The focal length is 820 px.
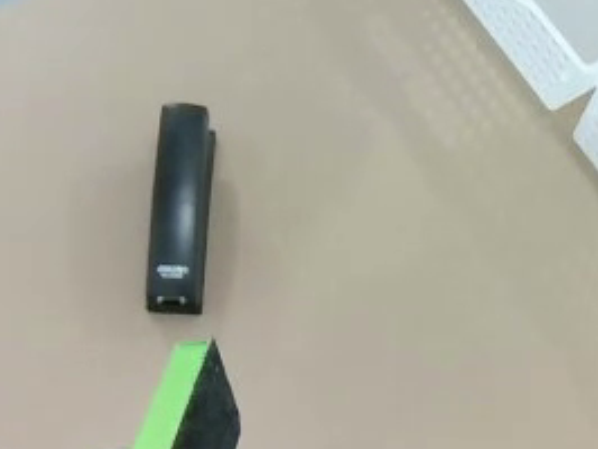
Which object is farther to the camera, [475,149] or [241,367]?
[475,149]

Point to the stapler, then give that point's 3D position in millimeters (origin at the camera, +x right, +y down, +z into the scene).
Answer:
[180, 207], at (-66, -9, 451)

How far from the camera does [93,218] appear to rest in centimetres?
49.5

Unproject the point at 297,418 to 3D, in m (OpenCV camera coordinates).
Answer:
(-0.002, 0.112, 0.462)

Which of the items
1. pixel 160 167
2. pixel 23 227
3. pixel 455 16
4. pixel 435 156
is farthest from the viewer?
pixel 455 16

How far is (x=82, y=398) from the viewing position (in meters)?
0.456

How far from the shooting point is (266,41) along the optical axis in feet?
1.802

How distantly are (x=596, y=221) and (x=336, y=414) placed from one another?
216 millimetres

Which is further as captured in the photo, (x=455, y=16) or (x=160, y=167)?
(x=455, y=16)

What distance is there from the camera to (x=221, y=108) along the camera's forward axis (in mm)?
528

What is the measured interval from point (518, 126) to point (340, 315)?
0.598ft

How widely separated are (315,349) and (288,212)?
0.287ft

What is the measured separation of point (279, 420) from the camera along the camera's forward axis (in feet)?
1.512

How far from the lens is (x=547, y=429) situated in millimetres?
469

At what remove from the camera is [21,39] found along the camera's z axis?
53.5 centimetres

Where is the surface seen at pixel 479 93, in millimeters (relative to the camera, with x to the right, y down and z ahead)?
(125, -90, 548)

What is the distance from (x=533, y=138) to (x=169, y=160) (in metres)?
0.249

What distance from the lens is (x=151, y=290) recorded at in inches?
17.70
